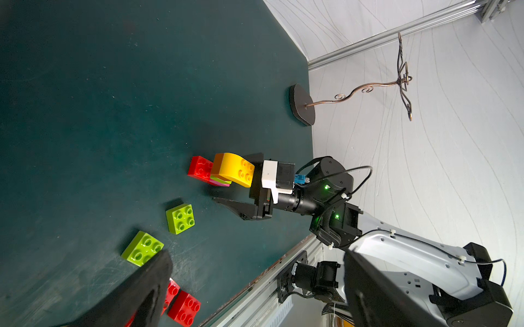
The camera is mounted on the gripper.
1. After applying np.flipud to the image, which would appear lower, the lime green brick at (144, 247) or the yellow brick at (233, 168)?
the yellow brick
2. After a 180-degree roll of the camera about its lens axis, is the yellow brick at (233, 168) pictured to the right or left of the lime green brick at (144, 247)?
left
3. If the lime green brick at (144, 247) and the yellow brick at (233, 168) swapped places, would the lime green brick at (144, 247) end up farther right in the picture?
yes
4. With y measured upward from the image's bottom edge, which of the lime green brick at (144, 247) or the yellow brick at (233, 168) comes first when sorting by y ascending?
the lime green brick
